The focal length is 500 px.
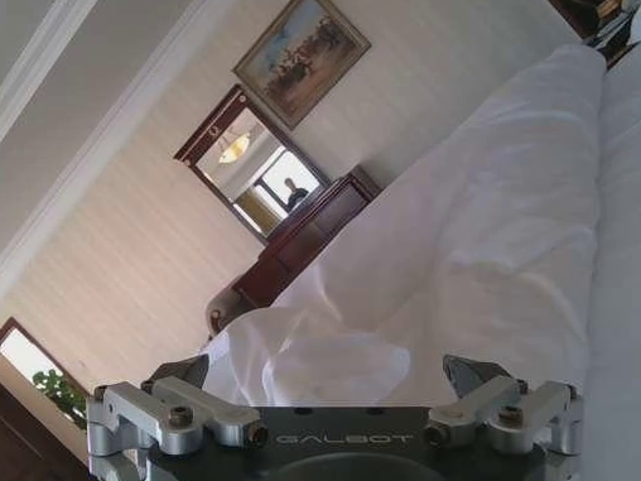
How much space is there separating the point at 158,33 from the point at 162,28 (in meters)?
0.044

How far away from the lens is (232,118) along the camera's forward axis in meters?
3.556

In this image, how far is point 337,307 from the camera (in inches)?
25.95

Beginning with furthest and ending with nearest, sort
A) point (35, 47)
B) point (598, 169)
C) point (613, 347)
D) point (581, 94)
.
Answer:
point (35, 47) → point (581, 94) → point (598, 169) → point (613, 347)

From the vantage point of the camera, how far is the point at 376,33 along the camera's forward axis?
3.313m

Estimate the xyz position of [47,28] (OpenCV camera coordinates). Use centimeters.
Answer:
(-147.5, -114.5, 260.9)

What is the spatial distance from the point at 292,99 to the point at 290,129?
8.25 inches

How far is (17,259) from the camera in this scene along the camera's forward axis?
421.2 cm

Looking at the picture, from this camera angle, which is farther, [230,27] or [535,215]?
[230,27]

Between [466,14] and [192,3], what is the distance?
1.835m

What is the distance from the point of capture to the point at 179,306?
407.0 cm

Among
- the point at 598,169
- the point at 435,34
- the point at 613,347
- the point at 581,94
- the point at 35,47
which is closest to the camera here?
the point at 613,347

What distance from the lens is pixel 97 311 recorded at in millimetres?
4219

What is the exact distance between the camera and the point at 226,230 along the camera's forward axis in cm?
383.7

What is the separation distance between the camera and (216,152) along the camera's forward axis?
3.647 m

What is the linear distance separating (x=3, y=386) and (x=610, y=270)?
554.8 centimetres

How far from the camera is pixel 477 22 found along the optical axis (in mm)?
3195

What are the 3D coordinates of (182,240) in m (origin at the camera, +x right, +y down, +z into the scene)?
(-1.112, 0.001, 3.921)

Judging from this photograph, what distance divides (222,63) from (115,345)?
2574 millimetres

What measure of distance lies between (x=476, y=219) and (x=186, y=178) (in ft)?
10.969

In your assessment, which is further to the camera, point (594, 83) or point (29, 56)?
point (29, 56)

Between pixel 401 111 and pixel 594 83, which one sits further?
pixel 401 111

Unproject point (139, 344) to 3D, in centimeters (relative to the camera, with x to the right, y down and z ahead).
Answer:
(-158.6, 90.7, 423.0)
